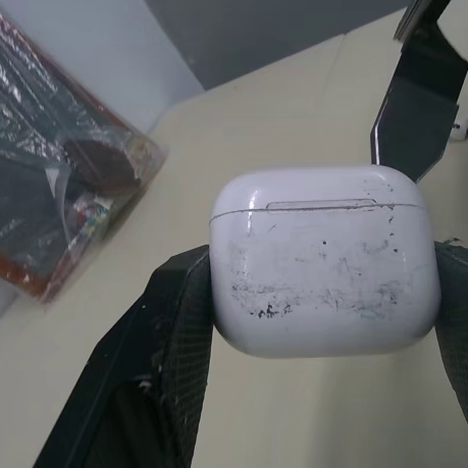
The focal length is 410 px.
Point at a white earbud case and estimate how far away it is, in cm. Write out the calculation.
Pixel: (323, 256)
Edge pixels: (211, 268), (434, 255)
Size in pixels = √((434 - 211)² + (268 - 255)²) = 223 px
True size ≈ 4.8 cm
Depth = focal length × true size / size in pixels = 410 × 4.8 / 223 = 8.8 cm
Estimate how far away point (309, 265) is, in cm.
8.3
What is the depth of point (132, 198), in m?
0.548
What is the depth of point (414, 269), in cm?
8.4
